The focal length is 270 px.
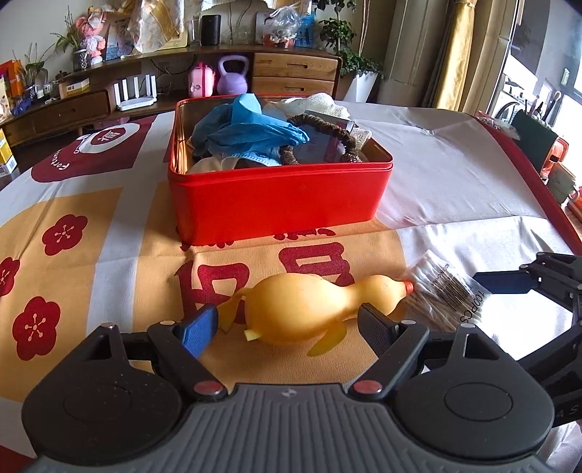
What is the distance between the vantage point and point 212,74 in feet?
4.143

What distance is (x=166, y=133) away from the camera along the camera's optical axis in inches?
13.11

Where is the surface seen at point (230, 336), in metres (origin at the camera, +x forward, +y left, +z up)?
(0.151, 0.033, -0.055)

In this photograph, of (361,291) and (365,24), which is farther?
(365,24)

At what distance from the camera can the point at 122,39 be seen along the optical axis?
3.490 feet

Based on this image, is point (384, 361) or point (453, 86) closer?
point (384, 361)

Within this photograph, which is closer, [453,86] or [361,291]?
[361,291]

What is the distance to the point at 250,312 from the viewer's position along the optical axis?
13.8 cm

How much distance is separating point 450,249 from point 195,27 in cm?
175.9

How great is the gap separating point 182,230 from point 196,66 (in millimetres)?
1494

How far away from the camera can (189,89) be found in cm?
128.3

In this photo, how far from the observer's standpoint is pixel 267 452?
0.134ft

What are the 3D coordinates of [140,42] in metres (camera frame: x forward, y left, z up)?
(1.087, 0.858, 1.163)

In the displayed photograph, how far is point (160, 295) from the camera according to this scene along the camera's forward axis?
164 mm

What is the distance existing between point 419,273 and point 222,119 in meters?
0.214

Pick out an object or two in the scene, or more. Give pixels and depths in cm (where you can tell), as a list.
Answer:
- yellow rubber duck (302,313): 13.5 cm
- brown braided ring (320,138)

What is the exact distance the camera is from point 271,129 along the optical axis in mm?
183

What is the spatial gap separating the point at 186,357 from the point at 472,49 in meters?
1.963
